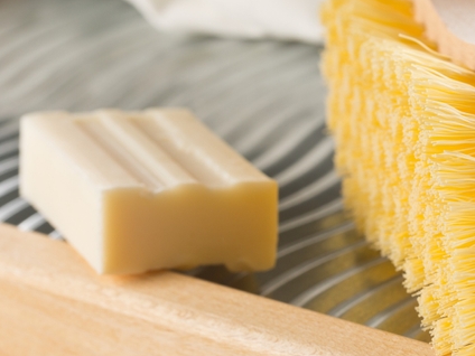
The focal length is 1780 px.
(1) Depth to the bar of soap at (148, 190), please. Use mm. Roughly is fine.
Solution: 569
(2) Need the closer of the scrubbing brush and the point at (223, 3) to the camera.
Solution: scrubbing brush
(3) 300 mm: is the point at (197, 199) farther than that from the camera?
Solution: Yes.
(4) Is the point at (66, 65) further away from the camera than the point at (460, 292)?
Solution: Yes.
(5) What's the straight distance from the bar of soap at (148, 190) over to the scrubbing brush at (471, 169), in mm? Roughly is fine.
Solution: 116
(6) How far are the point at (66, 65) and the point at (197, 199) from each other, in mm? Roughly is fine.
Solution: 233
